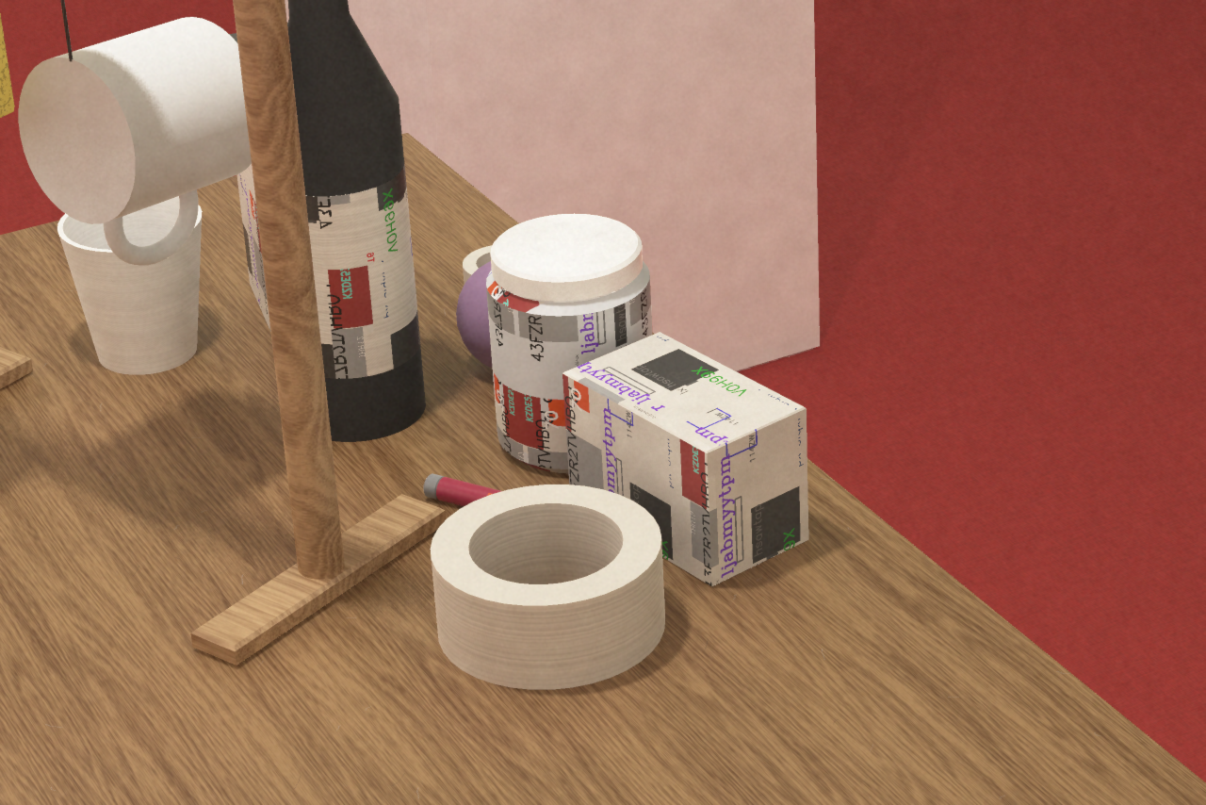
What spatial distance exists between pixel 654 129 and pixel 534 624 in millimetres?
1563

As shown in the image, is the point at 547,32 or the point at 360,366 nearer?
the point at 360,366

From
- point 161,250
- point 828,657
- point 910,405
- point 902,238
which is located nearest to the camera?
point 828,657

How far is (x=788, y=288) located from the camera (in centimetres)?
312.9

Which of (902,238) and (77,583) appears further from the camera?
(902,238)

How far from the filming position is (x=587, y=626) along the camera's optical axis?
1.457m

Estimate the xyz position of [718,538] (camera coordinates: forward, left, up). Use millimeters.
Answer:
(1533, -58, -68)

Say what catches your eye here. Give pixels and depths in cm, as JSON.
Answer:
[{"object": "jar", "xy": [558, 320], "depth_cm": 160.0}]

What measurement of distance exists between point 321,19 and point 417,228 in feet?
1.140

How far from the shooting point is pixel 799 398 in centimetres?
309.2

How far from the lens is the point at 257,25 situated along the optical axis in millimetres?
1402

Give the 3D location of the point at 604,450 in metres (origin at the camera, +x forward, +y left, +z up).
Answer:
(1.579, -0.001, -0.025)

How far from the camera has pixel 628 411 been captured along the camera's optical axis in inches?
60.96

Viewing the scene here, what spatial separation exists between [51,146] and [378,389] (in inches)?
9.49

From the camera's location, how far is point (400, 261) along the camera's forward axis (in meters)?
1.661

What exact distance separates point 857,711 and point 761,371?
5.620 ft

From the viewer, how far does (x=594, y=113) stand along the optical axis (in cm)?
293.0

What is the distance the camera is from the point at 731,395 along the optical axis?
5.100 feet
